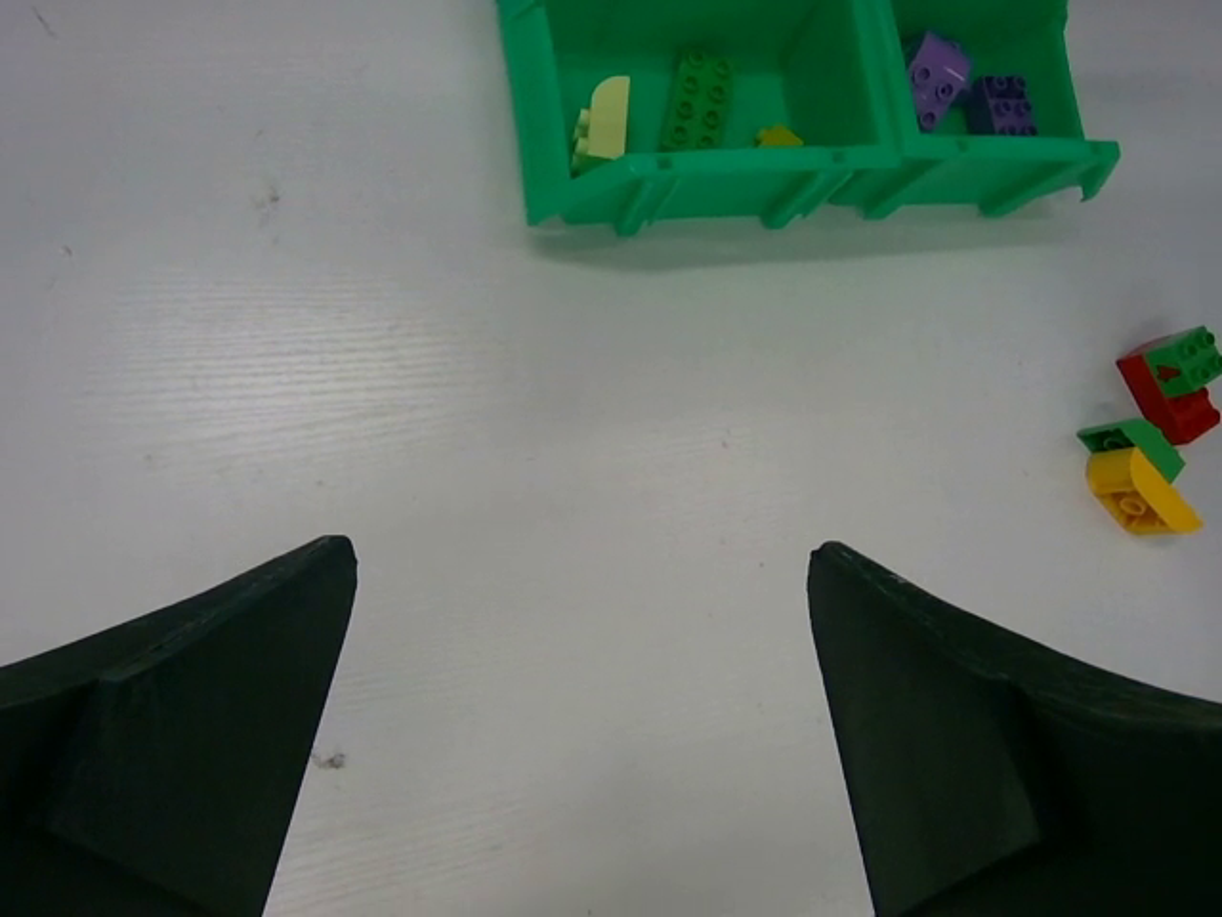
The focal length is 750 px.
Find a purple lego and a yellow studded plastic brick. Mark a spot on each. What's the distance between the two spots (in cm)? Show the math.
Purple lego: at (999, 106), depth ≈ 44.6 cm
Yellow studded plastic brick: at (1131, 488), depth ≈ 43.3 cm
Difference in the image plane ≈ 24.1 cm
Depth difference = 44.6 - 43.3 = 1.3 cm
Total distance = √(difference in the image plane² + depth difference²) = √(24.1² + 1.3²) = 24.1 cm
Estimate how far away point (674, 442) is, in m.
0.402
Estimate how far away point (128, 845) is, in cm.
8.1
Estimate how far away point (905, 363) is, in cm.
44.1
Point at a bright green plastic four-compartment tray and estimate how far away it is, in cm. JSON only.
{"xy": [821, 71], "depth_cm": 40.4}
